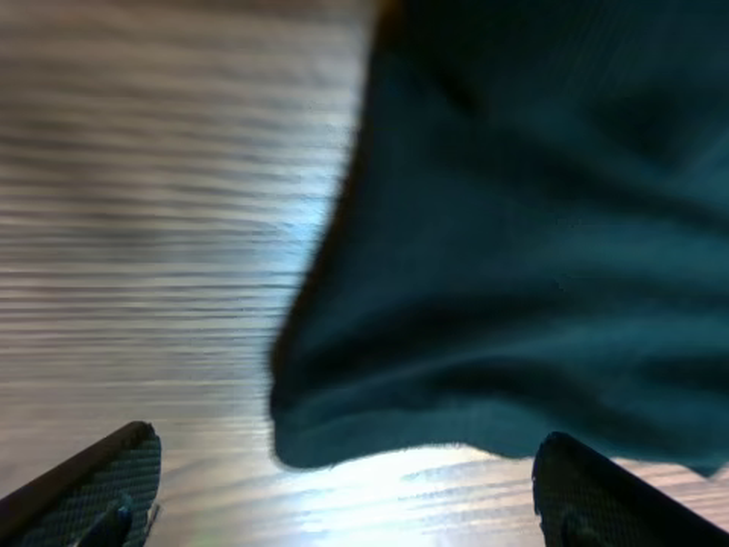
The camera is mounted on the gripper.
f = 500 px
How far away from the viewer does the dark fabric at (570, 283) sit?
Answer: It's about 4.9 inches away.
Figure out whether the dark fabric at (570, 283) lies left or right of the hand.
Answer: It's right for the dark fabric at (570, 283).
